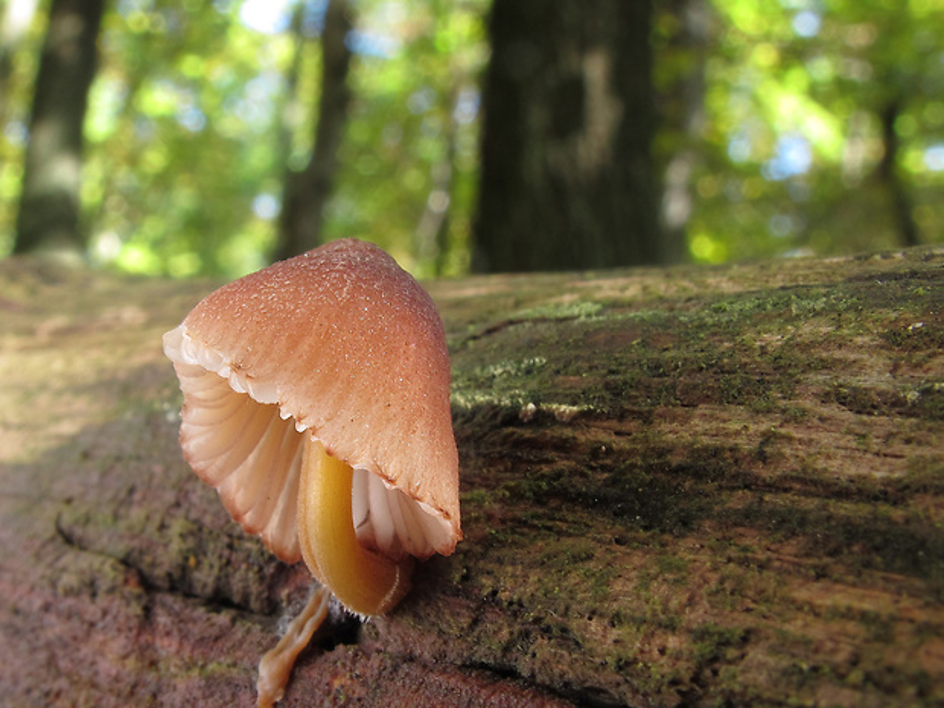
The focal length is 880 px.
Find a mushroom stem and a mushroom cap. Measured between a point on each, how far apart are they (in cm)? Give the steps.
Mushroom stem: at (341, 541), depth: about 7.4 cm
Mushroom cap: at (326, 392), depth: about 7.1 cm
Offset in the image plane: about 1.3 cm
Depth offset = 7.4 - 7.1 = 0.3 cm
Total distance = sqrt(offset in the image plane^2 + depth offset^2) = sqrt(1.3^2 + 0.3^2) = 1.3 cm
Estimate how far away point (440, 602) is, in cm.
7.7
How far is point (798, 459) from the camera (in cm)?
7.4
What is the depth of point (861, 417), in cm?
7.4
